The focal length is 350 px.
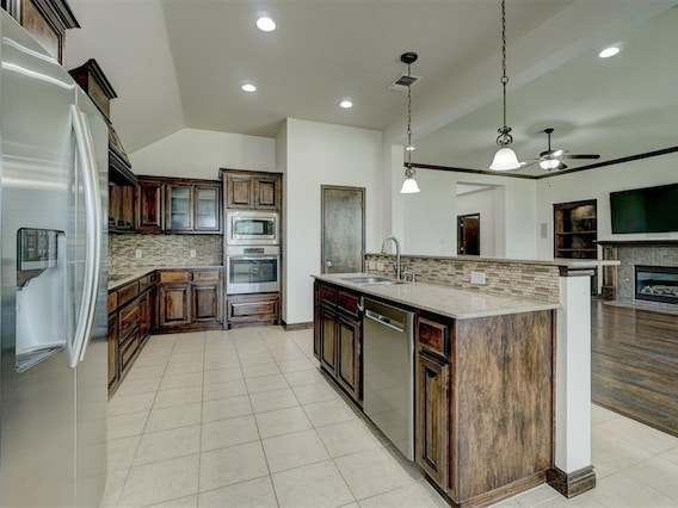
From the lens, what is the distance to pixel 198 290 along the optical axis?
16.2ft

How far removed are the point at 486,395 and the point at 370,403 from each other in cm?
88

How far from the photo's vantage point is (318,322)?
3.33 meters

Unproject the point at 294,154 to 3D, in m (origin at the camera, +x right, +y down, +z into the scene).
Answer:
(-0.64, -1.43, 5.05)

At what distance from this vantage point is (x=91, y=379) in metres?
1.46

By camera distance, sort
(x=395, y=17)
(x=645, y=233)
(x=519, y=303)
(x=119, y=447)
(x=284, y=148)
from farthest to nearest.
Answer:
(x=645, y=233)
(x=284, y=148)
(x=395, y=17)
(x=119, y=447)
(x=519, y=303)

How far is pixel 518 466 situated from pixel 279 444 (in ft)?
4.38

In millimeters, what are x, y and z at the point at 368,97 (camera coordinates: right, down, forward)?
(360, -1924, 4315)

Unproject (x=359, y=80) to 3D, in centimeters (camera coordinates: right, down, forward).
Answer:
(23, -192, 390)

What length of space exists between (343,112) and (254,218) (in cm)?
193

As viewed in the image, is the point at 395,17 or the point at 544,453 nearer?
the point at 544,453

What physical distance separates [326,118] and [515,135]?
3.15 metres

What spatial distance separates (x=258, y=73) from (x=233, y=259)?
95.0 inches

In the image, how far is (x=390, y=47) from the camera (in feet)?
10.7

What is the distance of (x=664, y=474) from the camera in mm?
1852

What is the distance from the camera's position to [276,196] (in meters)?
5.25

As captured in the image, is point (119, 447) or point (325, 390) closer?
point (119, 447)

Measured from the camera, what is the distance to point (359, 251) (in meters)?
5.46

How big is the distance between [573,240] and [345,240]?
6.15 m

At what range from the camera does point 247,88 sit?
13.6ft

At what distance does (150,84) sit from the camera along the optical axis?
12.2 feet

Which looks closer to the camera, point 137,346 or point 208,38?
point 208,38

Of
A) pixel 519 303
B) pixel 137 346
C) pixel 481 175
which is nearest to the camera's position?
pixel 519 303
